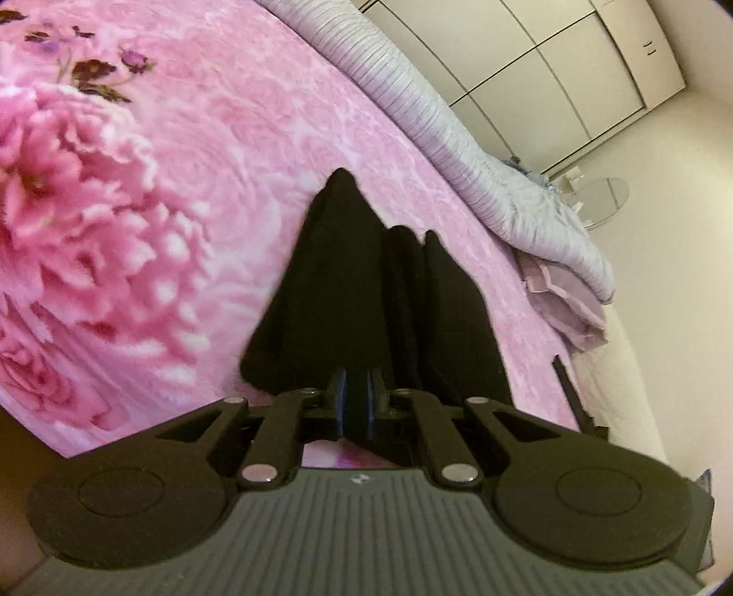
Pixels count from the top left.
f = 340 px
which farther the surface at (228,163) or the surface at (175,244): The surface at (228,163).
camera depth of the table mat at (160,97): No table mat in this image.
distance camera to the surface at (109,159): 6.1 inches.
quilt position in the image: (412,101)
